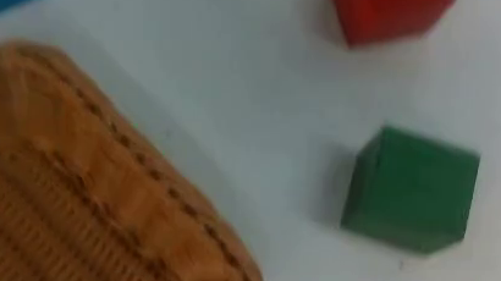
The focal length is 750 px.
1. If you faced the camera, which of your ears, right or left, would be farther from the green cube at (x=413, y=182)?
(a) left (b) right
b
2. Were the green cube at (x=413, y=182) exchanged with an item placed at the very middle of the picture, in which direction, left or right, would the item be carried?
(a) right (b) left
a
